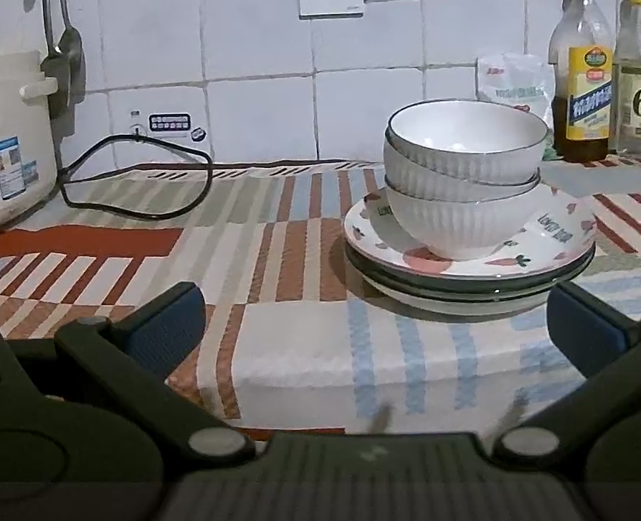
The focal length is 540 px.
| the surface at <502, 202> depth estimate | 13.9 inches |
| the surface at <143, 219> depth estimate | 23.3 inches |
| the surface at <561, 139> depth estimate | 26.9 inches |
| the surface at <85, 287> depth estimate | 17.8 inches |
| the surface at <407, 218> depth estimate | 15.3 inches |
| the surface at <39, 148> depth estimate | 24.2 inches |
